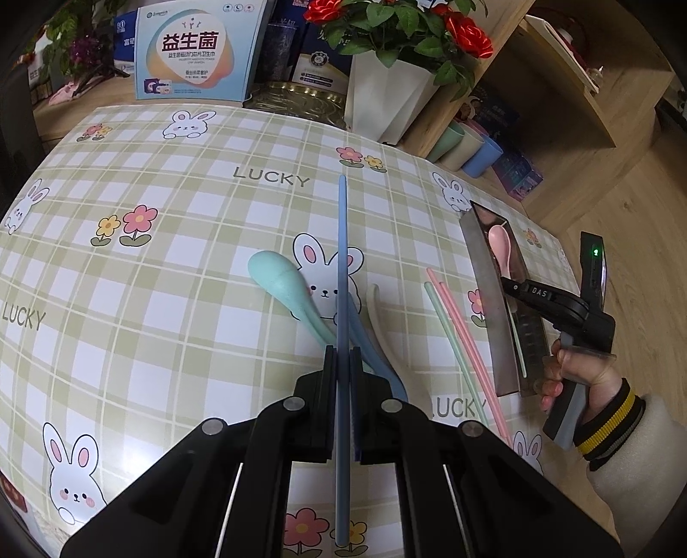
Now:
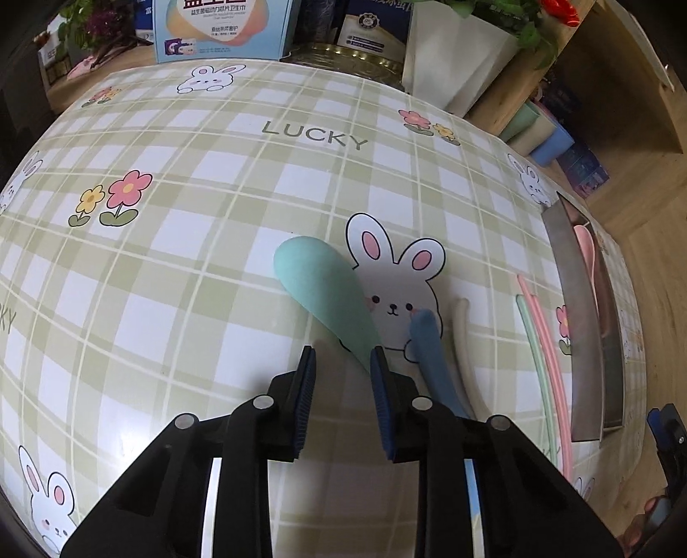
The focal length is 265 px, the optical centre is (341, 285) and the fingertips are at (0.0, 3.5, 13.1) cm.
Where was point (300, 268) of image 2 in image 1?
[264, 270]
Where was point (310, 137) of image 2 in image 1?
[268, 179]
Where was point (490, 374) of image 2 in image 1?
[403, 337]
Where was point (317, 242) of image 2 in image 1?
[275, 254]
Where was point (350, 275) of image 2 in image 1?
[295, 273]
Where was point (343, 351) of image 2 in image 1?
[294, 319]
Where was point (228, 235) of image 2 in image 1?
[217, 252]
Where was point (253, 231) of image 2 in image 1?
[233, 248]
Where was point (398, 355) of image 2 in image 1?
[330, 321]
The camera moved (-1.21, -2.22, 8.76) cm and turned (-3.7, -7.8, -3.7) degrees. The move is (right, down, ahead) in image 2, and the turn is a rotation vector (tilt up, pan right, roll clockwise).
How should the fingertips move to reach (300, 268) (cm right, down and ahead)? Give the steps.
In image 1: (264, 270)
Lens distortion: too large to triangulate
Depth ≈ 14.0 cm
Right of the camera = (x − centre x) × depth ÷ focal length = (300 − 341) × 14.0 ÷ 265 = -2.2 cm
Down from the camera = (y − centre y) × depth ÷ focal length = (268 − 285) × 14.0 ÷ 265 = -0.9 cm
Offset = (right, down, depth) − fingertips = (-2.2, -0.9, 14.0) − (0.0, 3.5, 13.1) = (-2.2, -4.4, 0.9) cm
Between the fingers? no
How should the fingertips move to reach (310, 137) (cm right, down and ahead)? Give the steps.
In image 1: (268, 179)
Lens distortion: too large to triangulate
Depth ≈ 19.9 cm
Right of the camera ≈ -2.6 cm
Down from the camera ≈ -12.6 cm
Offset = (right, down, depth) − fingertips = (-2.6, -12.6, 19.9) − (0.0, 3.5, 13.1) = (-2.6, -16.1, 6.8) cm
Between the fingers? no
